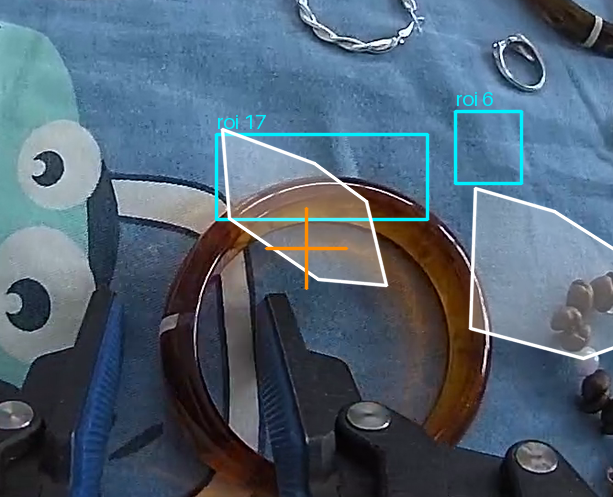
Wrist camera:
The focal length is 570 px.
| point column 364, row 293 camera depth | 5.4 inches |
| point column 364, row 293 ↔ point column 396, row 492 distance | 2.8 inches |
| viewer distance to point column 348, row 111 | 6.0 inches |
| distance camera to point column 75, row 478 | 2.6 inches |
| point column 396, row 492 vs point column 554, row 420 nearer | point column 396, row 492 |
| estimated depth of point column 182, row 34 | 5.9 inches |
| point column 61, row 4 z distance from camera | 5.8 inches |
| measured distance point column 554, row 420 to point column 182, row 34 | 5.8 inches |
